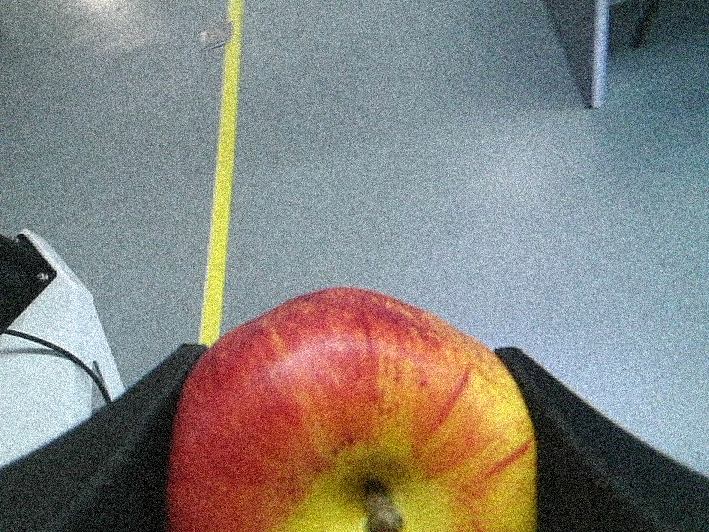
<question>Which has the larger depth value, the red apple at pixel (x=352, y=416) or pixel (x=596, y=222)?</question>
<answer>Pixel (x=596, y=222)</answer>
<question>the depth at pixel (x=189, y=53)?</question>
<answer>2.00 m</answer>
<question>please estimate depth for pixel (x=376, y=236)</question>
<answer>1.37 m</answer>
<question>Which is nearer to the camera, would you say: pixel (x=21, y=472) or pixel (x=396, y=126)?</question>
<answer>Pixel (x=21, y=472)</answer>
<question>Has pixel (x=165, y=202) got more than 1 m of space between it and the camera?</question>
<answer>Yes</answer>
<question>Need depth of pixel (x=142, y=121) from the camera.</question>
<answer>1.90 m</answer>
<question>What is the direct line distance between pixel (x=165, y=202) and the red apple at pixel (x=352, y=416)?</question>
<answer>1.69 m</answer>
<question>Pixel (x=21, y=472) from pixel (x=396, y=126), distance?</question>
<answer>1.50 m</answer>
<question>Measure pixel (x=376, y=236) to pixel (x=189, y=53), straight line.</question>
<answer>1.13 m</answer>
